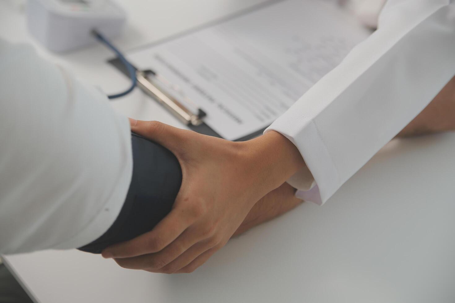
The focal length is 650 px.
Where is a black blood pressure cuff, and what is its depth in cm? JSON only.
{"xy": [144, 194], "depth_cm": 57.3}
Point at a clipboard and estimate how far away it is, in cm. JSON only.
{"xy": [192, 127], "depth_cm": 79.6}
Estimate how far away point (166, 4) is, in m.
1.072
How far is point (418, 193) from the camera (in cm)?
73.6
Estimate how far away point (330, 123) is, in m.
0.673
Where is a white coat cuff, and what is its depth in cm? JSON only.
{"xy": [313, 158], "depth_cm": 66.7}
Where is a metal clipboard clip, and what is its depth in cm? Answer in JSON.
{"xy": [168, 99], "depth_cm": 82.6}
